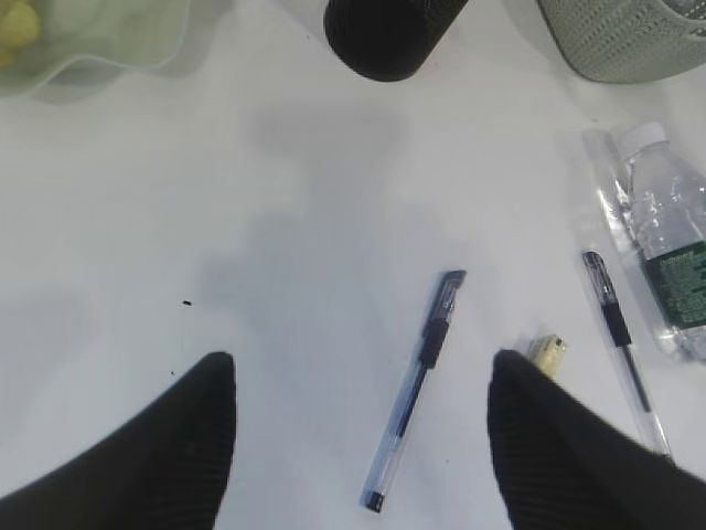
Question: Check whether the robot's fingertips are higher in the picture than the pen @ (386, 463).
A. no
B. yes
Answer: B

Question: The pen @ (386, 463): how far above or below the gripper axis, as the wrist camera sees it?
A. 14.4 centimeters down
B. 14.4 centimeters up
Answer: A

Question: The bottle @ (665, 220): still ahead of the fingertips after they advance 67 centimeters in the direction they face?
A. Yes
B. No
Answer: B

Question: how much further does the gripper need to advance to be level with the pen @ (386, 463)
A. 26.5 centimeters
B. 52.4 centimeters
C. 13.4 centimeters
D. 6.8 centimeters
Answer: C

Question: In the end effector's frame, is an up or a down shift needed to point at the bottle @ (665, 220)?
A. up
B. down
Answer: B

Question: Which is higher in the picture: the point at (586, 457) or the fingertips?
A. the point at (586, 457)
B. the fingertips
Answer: B

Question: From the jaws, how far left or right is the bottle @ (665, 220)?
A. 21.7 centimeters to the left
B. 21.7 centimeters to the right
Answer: B

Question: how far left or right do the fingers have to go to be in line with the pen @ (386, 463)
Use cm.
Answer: 1.5 centimeters to the right.

